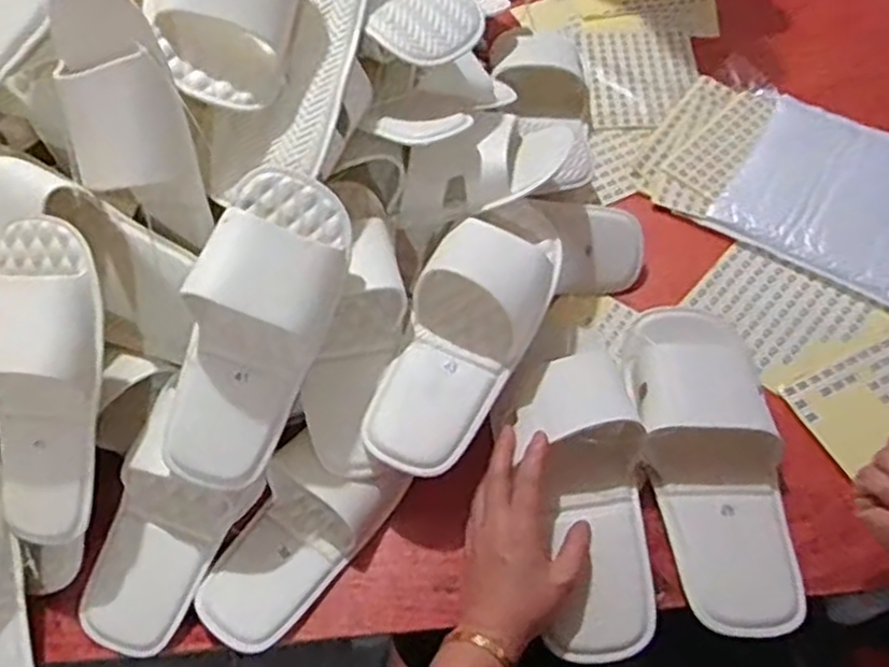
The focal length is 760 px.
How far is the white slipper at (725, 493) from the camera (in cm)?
61.6
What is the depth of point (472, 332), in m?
0.579
